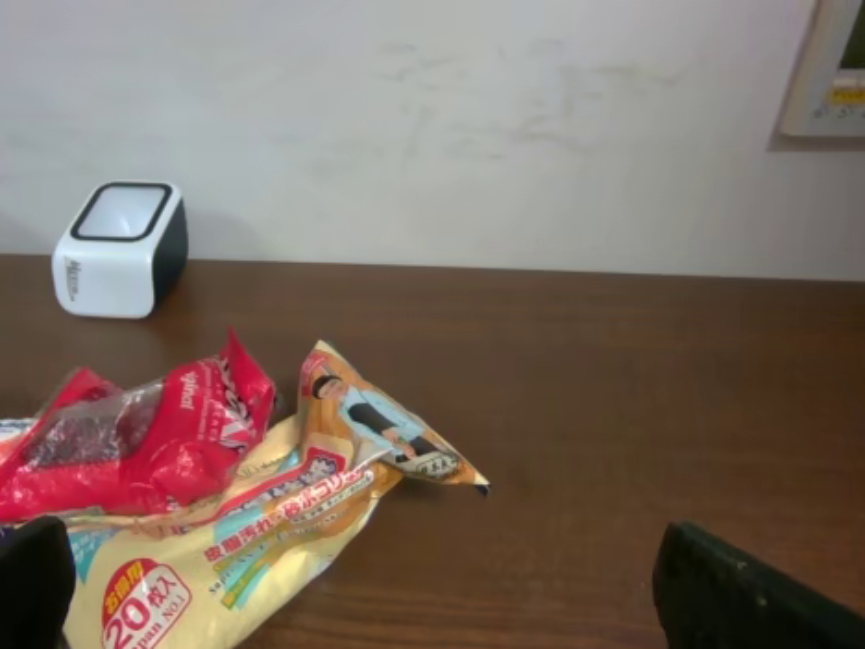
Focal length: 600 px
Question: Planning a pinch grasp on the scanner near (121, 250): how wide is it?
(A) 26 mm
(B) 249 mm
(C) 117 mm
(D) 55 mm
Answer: (C)

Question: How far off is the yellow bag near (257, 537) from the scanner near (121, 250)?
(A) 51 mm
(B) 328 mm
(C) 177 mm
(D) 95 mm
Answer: (B)

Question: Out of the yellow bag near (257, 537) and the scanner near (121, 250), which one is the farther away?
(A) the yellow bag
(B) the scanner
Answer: (B)

